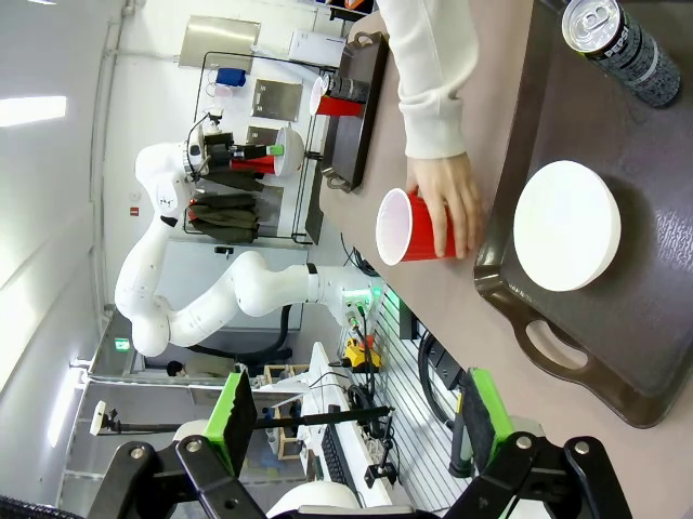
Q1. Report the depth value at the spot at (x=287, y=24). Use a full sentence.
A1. The spot at (x=287, y=24) has a depth from the camera of 3867 mm.

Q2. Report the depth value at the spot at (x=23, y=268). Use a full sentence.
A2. The spot at (x=23, y=268) has a depth from the camera of 2115 mm.

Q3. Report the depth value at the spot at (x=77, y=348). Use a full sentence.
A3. The spot at (x=77, y=348) has a depth from the camera of 3260 mm.

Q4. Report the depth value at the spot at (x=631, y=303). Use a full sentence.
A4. The spot at (x=631, y=303) has a depth from the camera of 276 mm.

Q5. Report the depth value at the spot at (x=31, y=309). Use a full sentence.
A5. The spot at (x=31, y=309) has a depth from the camera of 2243 mm.

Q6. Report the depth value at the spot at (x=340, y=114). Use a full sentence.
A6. The spot at (x=340, y=114) has a depth from the camera of 909 mm.

